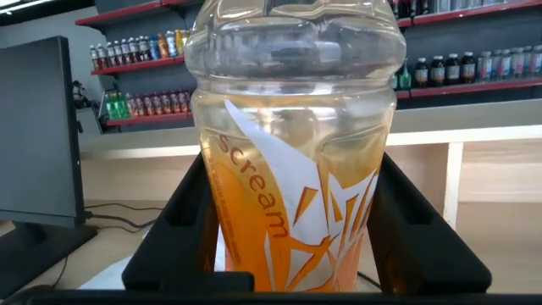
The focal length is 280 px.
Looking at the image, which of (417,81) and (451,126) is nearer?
(451,126)

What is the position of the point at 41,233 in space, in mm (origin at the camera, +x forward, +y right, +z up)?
(539, -447, -158)

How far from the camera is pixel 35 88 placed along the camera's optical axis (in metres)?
0.403

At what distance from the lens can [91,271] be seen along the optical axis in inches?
17.65

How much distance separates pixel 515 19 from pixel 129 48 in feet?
8.154

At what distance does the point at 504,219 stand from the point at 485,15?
5.887 ft

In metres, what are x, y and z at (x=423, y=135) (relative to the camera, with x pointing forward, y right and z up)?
(0.348, 0.194, 0.022)

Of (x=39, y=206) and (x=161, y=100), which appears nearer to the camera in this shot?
(x=39, y=206)

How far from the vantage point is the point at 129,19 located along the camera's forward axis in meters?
2.145

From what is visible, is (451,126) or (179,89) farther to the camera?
(179,89)

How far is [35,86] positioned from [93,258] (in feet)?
0.957

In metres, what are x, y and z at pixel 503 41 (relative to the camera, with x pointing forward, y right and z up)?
(1.681, 1.421, 0.680)

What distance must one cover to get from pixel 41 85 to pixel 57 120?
0.057m

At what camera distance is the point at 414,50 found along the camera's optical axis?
1.818 meters

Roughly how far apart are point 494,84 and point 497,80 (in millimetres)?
35

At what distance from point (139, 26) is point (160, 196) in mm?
2093

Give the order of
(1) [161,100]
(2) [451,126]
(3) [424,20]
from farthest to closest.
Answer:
1. (1) [161,100]
2. (3) [424,20]
3. (2) [451,126]

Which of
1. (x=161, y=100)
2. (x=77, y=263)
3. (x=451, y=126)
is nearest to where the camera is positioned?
(x=451, y=126)

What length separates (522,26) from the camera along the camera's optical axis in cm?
162.7

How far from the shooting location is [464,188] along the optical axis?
1.497 feet

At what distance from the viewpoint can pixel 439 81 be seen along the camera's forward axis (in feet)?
5.471

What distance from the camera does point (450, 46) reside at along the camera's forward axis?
1759 mm

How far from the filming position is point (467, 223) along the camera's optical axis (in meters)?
0.417
